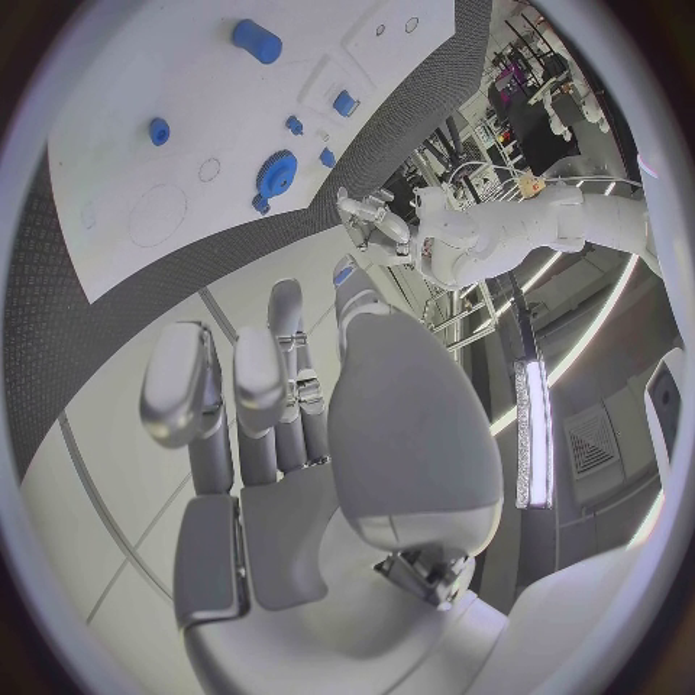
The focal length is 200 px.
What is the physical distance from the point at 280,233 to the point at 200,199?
0.257 m

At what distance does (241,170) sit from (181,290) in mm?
187

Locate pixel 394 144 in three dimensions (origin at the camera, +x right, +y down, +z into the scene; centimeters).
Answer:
(13.4, -41.5, 38.7)

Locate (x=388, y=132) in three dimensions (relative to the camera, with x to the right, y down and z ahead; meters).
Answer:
(0.102, -0.376, 0.322)

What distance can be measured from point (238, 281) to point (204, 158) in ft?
3.524

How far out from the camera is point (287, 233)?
17.10 inches

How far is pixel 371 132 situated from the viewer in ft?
0.947

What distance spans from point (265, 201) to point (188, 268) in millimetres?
140

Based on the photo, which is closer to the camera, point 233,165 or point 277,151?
point 233,165

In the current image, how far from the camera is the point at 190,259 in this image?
222 millimetres

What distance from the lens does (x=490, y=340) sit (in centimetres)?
272.9

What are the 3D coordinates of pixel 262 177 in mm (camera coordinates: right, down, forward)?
(-100, -173, 201)

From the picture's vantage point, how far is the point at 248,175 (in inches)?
7.50

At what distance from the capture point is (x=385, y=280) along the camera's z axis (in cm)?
135.1

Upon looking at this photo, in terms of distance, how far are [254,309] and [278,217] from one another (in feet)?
2.745

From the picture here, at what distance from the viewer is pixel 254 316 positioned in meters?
1.066

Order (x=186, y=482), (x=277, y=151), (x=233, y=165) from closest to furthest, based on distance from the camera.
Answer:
1. (x=233, y=165)
2. (x=277, y=151)
3. (x=186, y=482)

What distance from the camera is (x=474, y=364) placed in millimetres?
2803

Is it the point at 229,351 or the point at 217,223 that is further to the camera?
the point at 229,351

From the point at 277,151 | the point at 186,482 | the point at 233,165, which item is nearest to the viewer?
the point at 233,165

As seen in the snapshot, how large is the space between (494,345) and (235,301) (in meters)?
3.462

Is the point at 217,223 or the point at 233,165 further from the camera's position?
the point at 217,223

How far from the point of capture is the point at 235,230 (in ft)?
0.870
